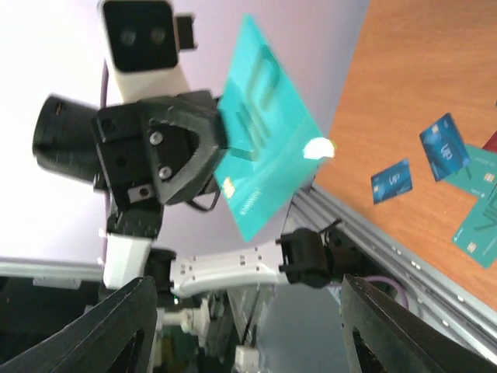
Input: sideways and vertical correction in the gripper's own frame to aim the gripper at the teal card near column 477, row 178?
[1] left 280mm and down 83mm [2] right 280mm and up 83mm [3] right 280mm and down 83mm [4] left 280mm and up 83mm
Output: 3
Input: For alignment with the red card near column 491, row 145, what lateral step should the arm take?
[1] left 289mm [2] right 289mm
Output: 2
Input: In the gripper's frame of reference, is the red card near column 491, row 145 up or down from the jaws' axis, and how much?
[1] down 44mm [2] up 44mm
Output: 1
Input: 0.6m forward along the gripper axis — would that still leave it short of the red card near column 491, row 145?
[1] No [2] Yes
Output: 1
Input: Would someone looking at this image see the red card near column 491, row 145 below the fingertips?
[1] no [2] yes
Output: 1
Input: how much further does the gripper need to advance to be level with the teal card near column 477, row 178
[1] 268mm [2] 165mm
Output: 1
